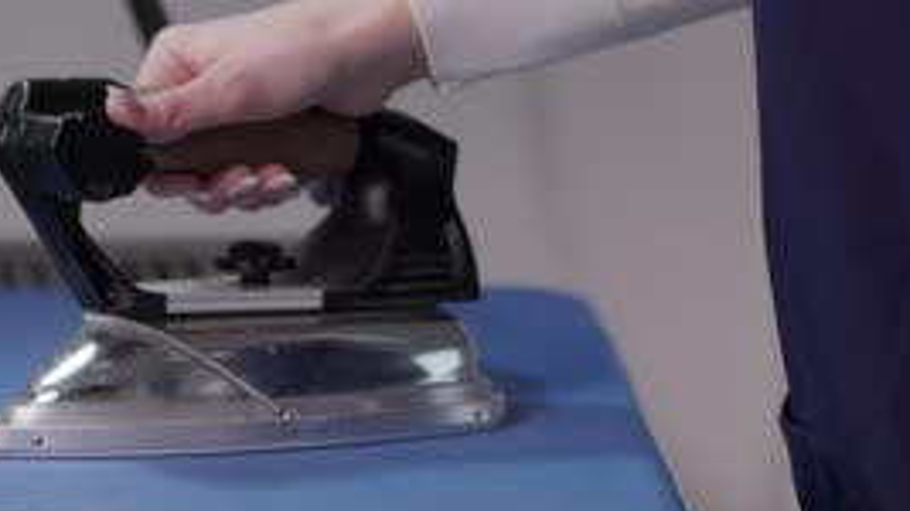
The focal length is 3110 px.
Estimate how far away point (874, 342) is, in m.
1.118
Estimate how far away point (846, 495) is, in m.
1.184
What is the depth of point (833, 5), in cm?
109.5
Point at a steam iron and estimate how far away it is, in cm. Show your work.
Location: (267, 298)
Edges: (56, 264), (472, 298)
Size in pixels = √((472 − 56)² + (298 − 264)²) = 417 px
Real size ≈ 17.0 cm
Depth = focal length × real size / size in pixels = 3110 × 17.0 / 417 = 126.8 cm
